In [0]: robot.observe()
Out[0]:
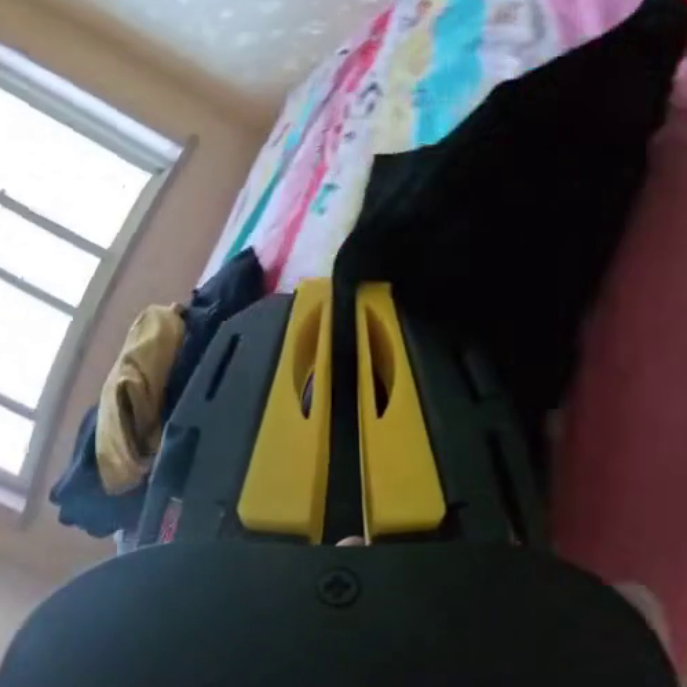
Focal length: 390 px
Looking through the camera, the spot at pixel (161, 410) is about 0.49 metres away.
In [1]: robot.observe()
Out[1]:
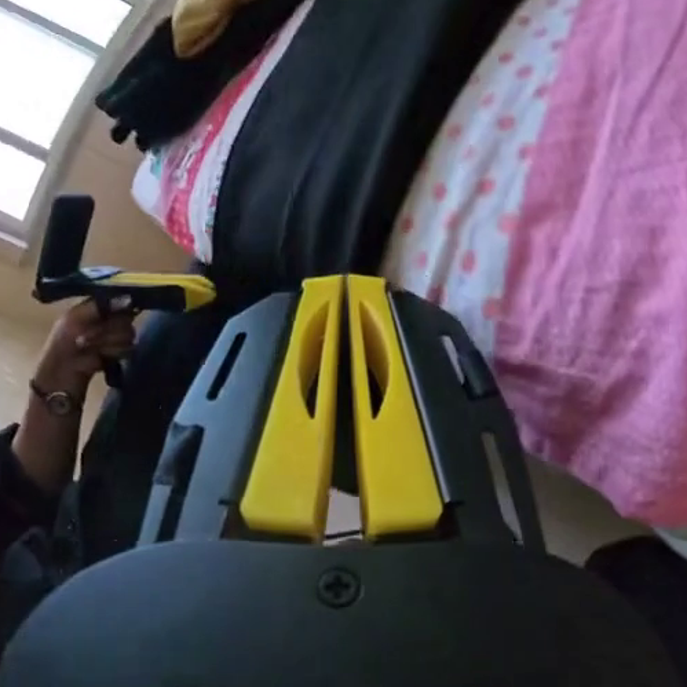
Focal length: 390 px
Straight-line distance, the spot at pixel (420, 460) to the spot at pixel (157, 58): 0.72 metres.
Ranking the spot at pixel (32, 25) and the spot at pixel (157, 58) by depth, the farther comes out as the spot at pixel (32, 25).
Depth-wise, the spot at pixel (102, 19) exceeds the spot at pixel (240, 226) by 0.77 metres.
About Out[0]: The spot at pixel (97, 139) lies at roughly 1.42 metres from the camera.
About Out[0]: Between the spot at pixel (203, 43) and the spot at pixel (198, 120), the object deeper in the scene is the spot at pixel (198, 120).
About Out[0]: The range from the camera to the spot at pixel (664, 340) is 0.16 metres.
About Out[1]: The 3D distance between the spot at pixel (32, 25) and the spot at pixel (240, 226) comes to 1.80 metres.
